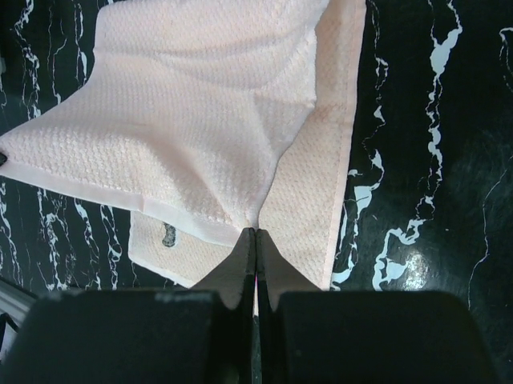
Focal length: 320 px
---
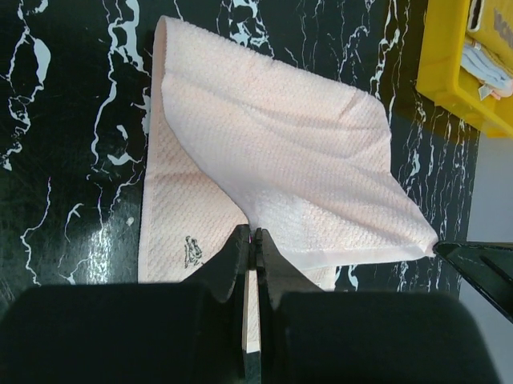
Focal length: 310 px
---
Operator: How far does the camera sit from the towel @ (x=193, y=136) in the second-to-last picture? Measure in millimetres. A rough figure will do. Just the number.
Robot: 228
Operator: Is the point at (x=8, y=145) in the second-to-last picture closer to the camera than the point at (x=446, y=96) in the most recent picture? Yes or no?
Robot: yes
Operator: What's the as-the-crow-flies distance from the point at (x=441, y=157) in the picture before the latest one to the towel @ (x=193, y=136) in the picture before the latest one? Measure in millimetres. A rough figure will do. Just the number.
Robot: 174
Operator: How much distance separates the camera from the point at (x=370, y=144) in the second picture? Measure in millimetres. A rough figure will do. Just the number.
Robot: 329
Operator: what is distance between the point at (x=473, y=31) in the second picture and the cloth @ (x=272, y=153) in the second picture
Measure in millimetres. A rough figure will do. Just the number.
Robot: 415
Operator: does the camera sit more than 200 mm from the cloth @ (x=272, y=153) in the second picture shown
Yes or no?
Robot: yes
